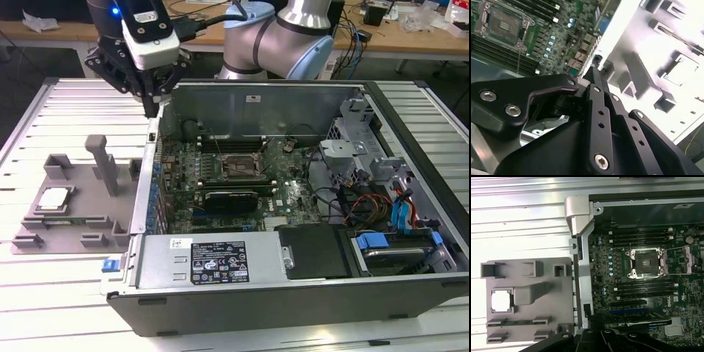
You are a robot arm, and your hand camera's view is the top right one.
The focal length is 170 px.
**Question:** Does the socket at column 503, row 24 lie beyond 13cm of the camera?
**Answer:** yes

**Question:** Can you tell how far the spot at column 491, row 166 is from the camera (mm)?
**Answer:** 62mm

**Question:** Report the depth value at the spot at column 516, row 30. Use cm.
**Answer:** 32.5cm

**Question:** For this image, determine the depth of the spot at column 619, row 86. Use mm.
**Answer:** 407mm

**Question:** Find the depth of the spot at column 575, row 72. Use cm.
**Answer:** 35.7cm

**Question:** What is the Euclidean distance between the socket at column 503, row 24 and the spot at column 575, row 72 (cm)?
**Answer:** 16.4cm

